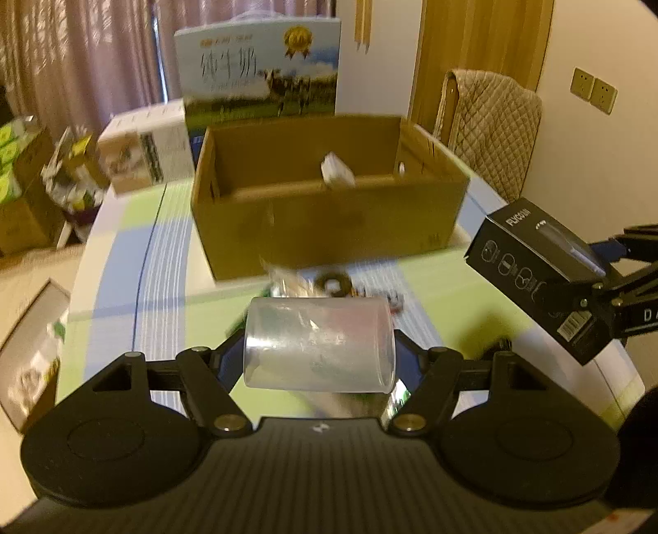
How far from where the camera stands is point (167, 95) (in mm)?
1193

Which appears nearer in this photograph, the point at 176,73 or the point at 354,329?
the point at 354,329

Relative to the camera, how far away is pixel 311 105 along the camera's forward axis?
491 millimetres

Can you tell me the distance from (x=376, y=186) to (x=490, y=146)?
709 mm

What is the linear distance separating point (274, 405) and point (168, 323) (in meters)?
0.164

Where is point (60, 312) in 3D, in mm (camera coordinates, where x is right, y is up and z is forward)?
(-658, -132, 559)

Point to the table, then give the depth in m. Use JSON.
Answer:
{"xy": [123, 263], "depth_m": 0.393}

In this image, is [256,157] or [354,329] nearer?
[354,329]

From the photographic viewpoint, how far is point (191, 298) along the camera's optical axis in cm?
36.1

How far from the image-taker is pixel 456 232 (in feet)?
1.517

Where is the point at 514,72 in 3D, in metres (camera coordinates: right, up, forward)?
(0.598, 0.583, 0.672)

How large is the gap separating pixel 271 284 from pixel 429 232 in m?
0.220

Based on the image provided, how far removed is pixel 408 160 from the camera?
19.03 inches

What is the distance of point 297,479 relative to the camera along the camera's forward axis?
0.044 metres

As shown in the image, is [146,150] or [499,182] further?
[499,182]

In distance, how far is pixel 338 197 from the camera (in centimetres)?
31.6

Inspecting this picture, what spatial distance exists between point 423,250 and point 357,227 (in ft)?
0.402

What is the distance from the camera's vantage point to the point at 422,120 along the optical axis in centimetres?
75.8
